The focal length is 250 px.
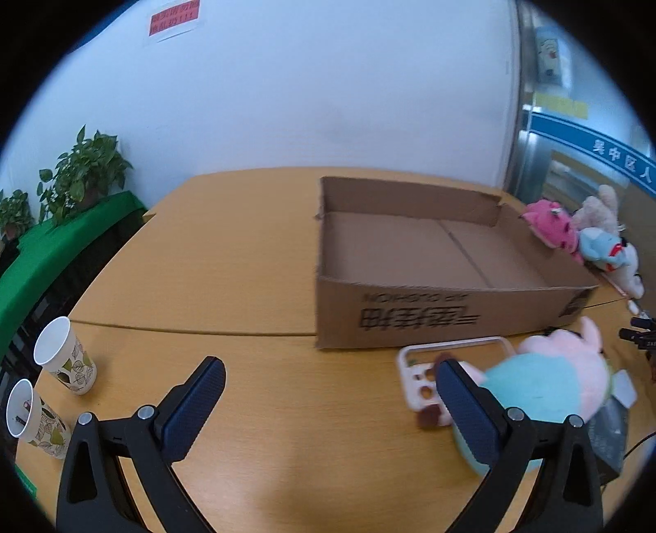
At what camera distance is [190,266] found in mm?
335

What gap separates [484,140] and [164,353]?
1213 millimetres

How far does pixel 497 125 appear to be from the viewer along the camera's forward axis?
739 millimetres

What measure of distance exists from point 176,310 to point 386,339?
0.795ft

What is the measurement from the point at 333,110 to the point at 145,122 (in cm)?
75.1

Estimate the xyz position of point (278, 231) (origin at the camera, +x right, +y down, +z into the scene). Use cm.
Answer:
(-9.0, -8.8, 42.2)

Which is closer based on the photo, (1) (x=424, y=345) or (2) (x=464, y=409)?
(2) (x=464, y=409)

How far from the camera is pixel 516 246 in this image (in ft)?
1.392

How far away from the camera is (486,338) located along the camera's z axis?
236 mm

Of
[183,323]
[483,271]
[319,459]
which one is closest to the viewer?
[319,459]

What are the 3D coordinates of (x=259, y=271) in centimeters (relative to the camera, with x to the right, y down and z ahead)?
(-9.5, -1.5, 33.0)

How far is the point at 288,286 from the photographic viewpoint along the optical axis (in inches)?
12.08

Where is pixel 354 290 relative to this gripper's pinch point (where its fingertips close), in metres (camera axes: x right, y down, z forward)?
(0.019, -0.028, 0.059)

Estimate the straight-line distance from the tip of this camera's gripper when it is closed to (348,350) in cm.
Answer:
11.1

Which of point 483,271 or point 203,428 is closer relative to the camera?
point 203,428

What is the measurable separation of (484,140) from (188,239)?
1.121 m

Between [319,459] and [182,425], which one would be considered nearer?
[182,425]

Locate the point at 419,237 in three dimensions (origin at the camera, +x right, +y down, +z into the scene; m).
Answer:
(0.156, -0.079, 0.418)

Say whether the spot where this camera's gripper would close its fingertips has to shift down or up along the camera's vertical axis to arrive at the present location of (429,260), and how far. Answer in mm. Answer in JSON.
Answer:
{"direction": "up", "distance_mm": 68}

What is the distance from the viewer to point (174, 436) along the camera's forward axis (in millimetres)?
55

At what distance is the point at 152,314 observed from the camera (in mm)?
252

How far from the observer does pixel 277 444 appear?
16.0cm

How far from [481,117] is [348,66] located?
57.0 centimetres

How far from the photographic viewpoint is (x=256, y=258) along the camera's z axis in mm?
355

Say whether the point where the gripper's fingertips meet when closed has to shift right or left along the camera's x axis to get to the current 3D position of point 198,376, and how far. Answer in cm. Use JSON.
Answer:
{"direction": "left", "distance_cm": 5.0}

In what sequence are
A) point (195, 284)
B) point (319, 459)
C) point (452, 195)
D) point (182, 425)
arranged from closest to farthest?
1. point (182, 425)
2. point (319, 459)
3. point (195, 284)
4. point (452, 195)

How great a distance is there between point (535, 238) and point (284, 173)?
0.728 metres
